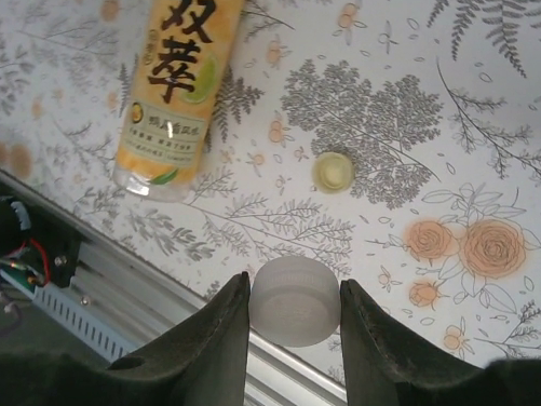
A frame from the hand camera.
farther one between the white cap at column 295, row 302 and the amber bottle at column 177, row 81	the amber bottle
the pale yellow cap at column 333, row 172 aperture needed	3 centimeters
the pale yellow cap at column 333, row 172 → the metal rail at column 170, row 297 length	21 centimeters
